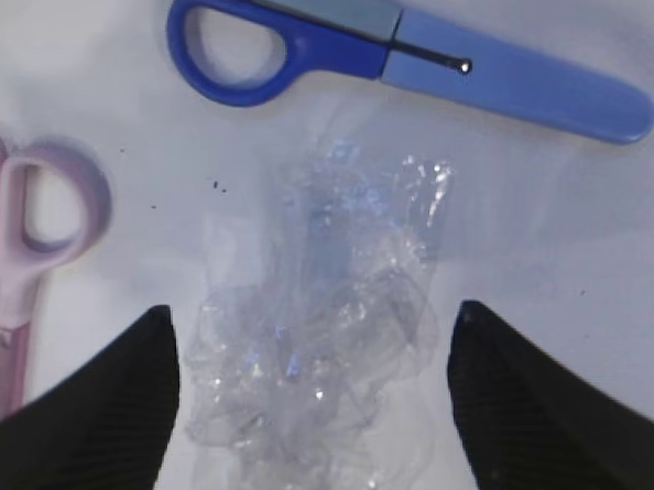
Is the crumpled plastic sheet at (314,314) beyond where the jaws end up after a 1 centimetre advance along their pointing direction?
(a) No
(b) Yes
(b)
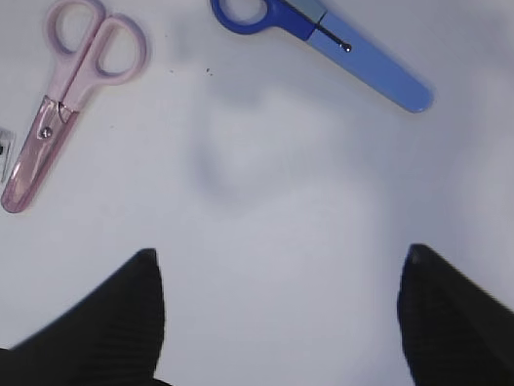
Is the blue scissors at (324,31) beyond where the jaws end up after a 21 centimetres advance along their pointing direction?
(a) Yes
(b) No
(b)
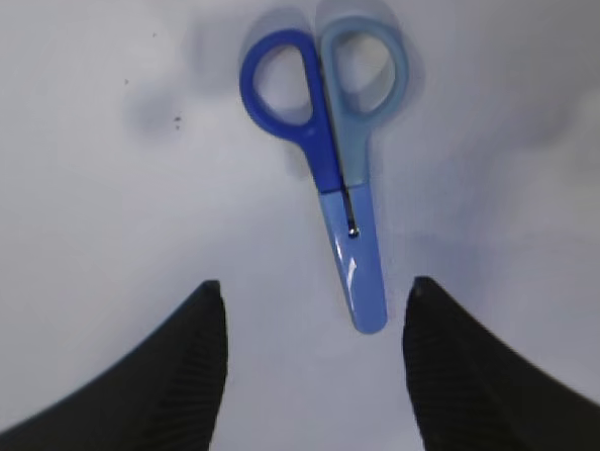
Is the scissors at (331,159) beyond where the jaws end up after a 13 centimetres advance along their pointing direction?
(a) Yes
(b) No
(b)
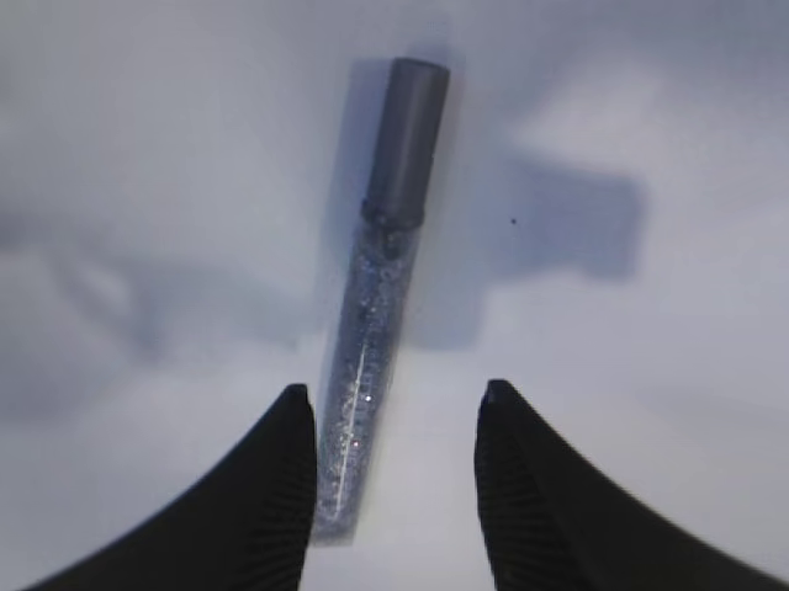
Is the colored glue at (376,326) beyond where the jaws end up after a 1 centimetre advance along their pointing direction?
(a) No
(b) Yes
(b)
